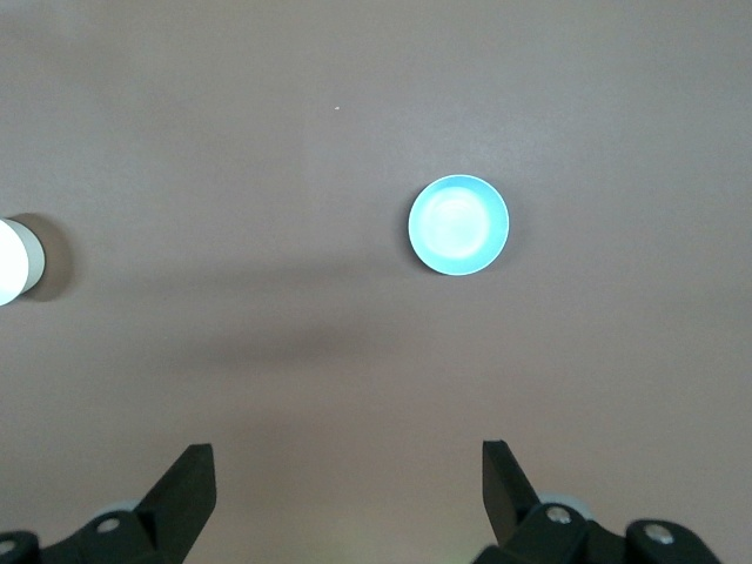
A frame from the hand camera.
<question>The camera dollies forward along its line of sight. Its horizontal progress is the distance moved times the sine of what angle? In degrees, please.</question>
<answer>10 deg</answer>
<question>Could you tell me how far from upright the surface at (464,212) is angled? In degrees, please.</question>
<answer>86 deg</answer>
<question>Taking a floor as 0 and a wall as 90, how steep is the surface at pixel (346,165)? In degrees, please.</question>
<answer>0 deg</answer>
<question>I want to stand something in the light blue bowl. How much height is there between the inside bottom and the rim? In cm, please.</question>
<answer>2.2 cm</answer>
